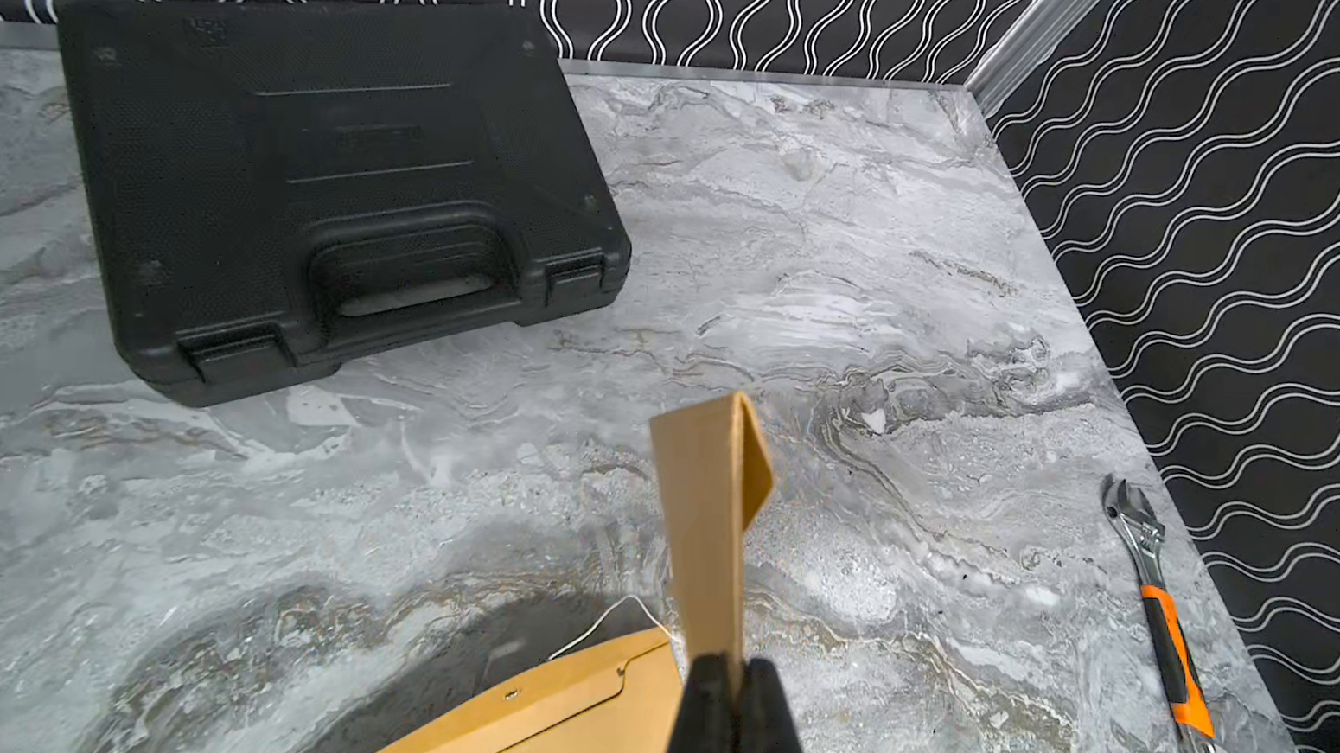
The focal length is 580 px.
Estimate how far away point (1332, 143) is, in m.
0.452
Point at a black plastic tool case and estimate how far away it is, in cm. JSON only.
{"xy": [336, 163], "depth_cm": 28.4}
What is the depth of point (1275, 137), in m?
0.482
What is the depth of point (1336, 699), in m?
0.485
